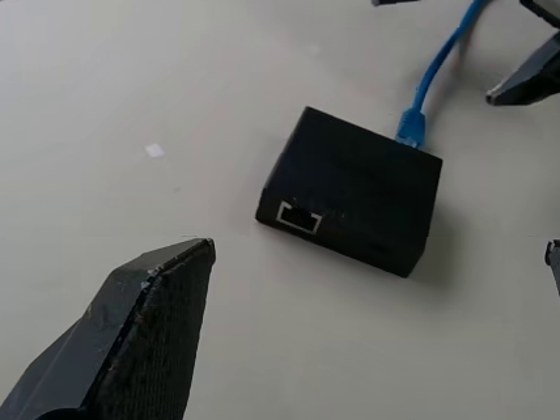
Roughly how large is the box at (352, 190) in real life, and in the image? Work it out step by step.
True size ≈ 5.7 cm
Opposite edges: (276, 161), (429, 221)
Size in the image = √((429 − 276)² + (221 − 161)²) = 164 px
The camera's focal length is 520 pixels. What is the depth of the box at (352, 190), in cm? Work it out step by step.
Distance from the camera = focal length × true size / size in the image = 520 × 5.7 / 164 = 18.1 cm
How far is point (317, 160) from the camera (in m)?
0.184
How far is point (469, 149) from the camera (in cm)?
22.8
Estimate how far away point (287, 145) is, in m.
0.184
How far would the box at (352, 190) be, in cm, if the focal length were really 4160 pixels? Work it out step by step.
Distance from the camera = focal length × true size / size in the image = 4160 × 5.7 / 164 = 144.6 cm
